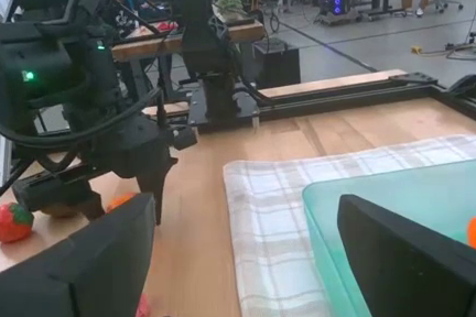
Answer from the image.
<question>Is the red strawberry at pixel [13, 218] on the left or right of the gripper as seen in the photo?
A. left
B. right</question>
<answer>A</answer>
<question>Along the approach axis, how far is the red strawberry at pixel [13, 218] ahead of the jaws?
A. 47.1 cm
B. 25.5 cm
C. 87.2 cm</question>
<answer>B</answer>
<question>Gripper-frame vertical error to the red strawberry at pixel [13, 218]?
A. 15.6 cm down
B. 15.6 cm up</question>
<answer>A</answer>
